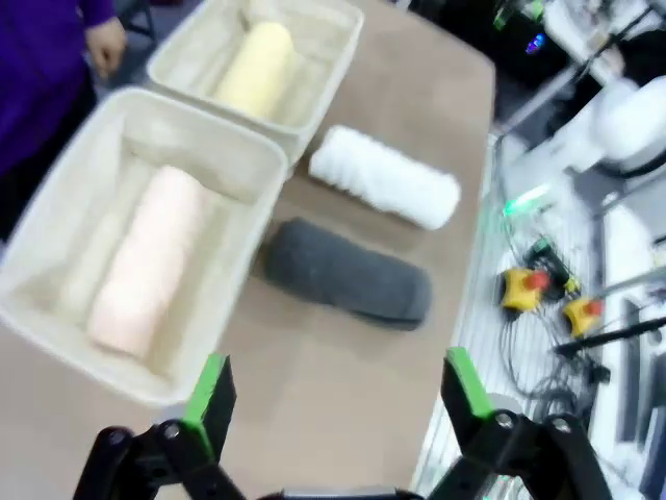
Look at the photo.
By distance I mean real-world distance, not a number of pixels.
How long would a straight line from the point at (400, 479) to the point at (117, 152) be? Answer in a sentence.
Between the point at (400, 479) and the point at (117, 152), the distance is 0.553 metres.
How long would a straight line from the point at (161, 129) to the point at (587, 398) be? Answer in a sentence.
Between the point at (161, 129) and the point at (587, 398), the distance is 1.041 metres.
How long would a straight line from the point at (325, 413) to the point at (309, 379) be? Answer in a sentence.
Between the point at (325, 413) and the point at (309, 379), the distance is 0.047 metres.
